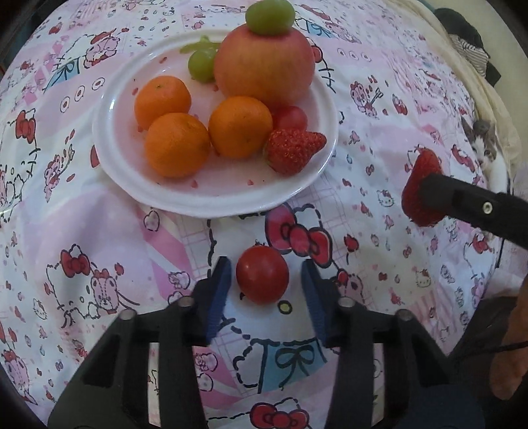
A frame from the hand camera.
**Not the length, the width: how wide is the small red tomato at (263, 273)? No need to be exact. Write numbers in words.**
Twenty-nine millimetres.

**Okay, the small red tomato at (263, 273) versus the white plate at (226, 188): which one's closer to the camera?**
The small red tomato.

